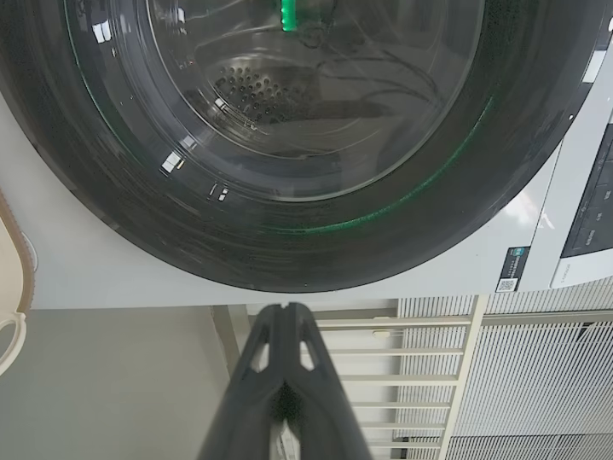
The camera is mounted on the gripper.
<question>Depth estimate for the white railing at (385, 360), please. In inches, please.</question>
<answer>About 82.0 in from the camera.</answer>
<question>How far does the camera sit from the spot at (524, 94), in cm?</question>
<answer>Around 35.5 cm.</answer>
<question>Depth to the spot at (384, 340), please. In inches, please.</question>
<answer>It's roughly 80.2 in from the lens.</answer>
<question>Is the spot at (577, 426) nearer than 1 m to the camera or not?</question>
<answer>no</answer>
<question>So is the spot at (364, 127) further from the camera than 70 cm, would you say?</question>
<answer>no</answer>
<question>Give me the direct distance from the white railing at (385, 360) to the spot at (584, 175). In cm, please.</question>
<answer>The distance is about 174.6 cm.</answer>
